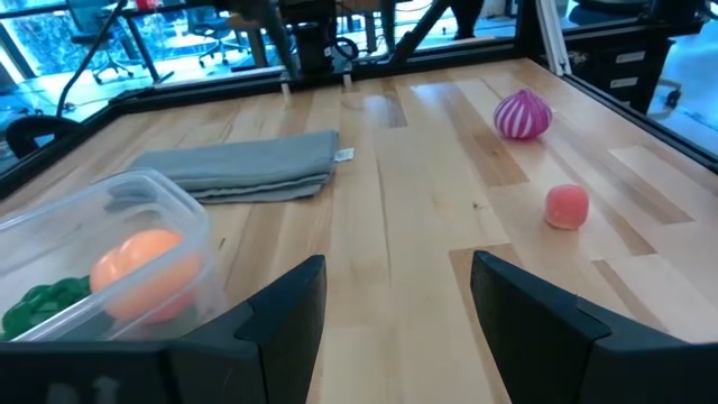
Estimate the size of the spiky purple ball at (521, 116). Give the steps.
Real span ≈ 5.3 cm
Opposite edges: (503, 98), (540, 135)
Apparent span = √((540 - 503)² + (135 - 98)²) = 52 px
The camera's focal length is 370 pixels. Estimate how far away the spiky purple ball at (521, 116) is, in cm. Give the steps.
Depth = focal length · real span / apparent span = 370 · 5.3 / 52 = 37.7 cm
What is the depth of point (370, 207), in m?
0.33
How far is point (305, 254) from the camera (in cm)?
28.7
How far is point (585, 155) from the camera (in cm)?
35.2
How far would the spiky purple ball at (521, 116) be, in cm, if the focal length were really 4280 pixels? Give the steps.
Depth = focal length · real span / apparent span = 4280 · 5.3 / 52 = 436.2 cm
